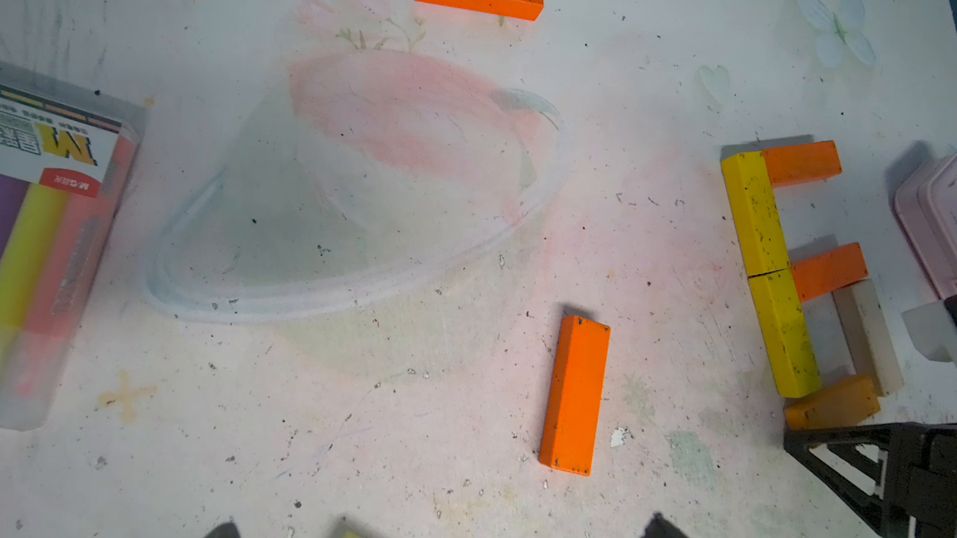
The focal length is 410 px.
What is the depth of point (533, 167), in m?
0.28
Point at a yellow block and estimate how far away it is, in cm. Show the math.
Position in the image: (746, 172)
Edge pixels: (741, 153), (769, 272)
Size in pixels = sqrt((769 - 741)^2 + (272 - 153)^2) = 122 px
True size: about 8.8 cm
Depth = focal length * true size / size in pixels = 410 * 8.8 / 122 = 29.6 cm
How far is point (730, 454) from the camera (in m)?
0.29
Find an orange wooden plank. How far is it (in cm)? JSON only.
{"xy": [835, 267], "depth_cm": 32.9}
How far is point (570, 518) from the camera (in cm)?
25.5
